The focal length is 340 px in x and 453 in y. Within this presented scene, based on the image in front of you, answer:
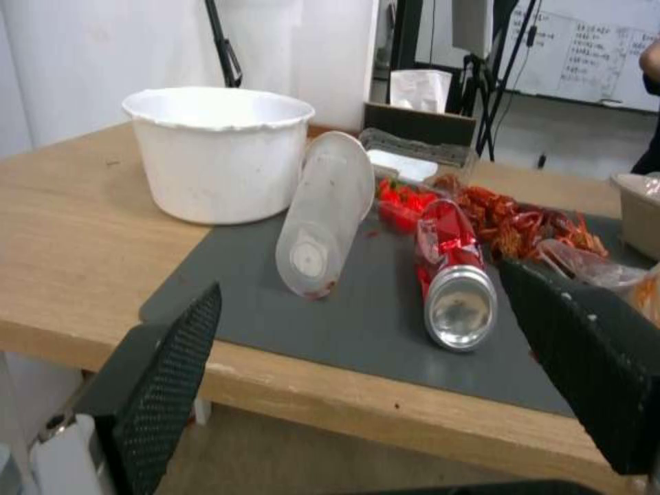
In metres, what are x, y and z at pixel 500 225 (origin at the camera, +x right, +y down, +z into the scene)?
(0.202, -0.023, 0.393)

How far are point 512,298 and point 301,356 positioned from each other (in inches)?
6.35

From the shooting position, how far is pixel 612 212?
1.884 ft

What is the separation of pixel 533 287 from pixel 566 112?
3.124 m

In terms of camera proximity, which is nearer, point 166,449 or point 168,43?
point 166,449

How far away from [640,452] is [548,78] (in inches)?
111.26

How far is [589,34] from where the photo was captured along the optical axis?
7.164ft

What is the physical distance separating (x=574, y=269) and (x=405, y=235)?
6.79 inches

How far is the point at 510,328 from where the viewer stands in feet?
0.930

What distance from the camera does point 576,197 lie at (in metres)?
0.628

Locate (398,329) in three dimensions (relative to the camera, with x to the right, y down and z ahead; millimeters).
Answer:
(57, 48, 276)

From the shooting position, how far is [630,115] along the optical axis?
249.1 cm

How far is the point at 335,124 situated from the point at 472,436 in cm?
64.5

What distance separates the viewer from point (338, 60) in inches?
28.35

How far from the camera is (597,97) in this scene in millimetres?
2305

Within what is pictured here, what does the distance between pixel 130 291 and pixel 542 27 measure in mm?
2742

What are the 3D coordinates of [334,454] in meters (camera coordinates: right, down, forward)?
(0.019, 0.491, 1.080)

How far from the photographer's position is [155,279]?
300 millimetres

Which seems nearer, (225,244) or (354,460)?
(225,244)

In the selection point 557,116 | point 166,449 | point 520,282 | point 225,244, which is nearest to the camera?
point 166,449

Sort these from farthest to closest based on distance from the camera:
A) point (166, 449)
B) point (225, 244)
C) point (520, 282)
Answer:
point (225, 244) > point (520, 282) > point (166, 449)

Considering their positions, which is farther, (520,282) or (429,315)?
(429,315)

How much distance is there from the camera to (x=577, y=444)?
0.204 metres
